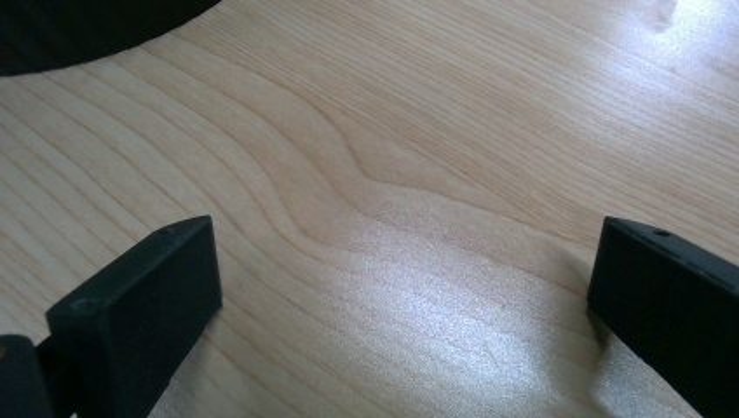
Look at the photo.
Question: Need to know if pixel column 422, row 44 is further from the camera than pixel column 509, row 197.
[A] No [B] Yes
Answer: [B] Yes

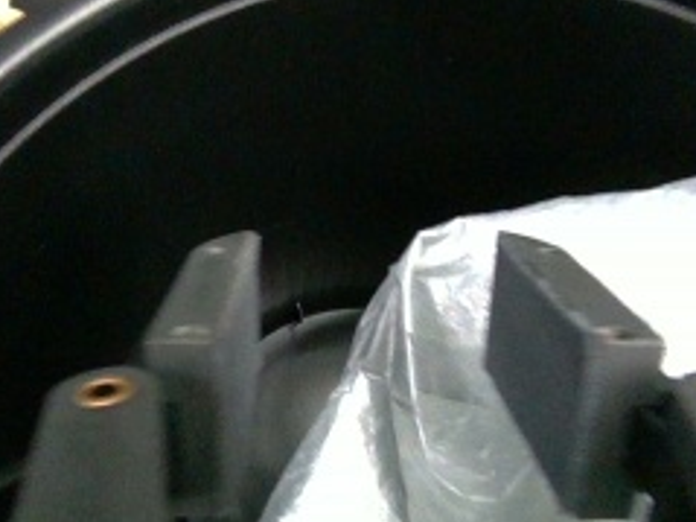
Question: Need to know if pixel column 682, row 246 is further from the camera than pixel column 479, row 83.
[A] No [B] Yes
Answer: [A] No

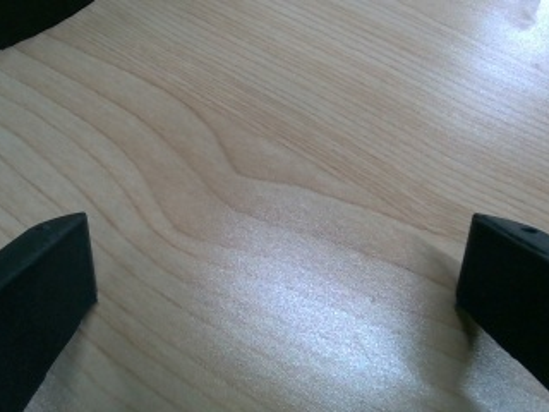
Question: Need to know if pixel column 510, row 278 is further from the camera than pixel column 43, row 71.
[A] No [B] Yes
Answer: [A] No

